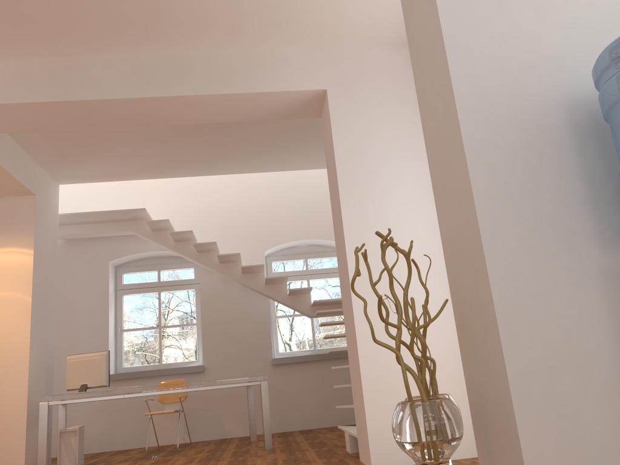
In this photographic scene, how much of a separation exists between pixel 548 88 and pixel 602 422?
1080 mm

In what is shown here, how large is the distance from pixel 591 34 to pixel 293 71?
2967mm

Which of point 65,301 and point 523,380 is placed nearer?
point 523,380

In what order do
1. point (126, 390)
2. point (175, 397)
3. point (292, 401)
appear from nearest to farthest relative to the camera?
point (126, 390)
point (175, 397)
point (292, 401)

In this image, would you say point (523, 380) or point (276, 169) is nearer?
point (523, 380)

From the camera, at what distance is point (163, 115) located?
4.71 metres

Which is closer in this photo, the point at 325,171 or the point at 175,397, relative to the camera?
the point at 175,397

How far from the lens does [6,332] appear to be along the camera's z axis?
572 centimetres

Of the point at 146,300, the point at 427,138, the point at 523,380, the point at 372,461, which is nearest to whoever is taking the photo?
the point at 523,380

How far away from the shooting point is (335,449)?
5.03 metres

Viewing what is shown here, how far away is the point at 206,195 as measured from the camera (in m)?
8.34

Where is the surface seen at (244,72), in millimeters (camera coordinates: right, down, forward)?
(-553, -1344, 4522)

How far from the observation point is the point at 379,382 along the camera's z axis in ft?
12.8

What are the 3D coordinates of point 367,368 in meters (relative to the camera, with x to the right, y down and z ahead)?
(0.42, 0.99, 3.93)

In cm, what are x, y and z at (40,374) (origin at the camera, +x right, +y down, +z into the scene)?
(-297, 157, 592)

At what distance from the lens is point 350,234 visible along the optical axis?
4.20 meters

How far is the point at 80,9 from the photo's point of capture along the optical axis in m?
3.91

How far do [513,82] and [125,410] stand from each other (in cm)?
708

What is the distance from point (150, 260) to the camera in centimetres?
834

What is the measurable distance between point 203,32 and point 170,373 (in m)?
4.91

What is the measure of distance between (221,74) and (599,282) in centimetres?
360

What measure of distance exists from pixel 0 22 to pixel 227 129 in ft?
8.01

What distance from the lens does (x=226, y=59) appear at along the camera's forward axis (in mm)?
4546
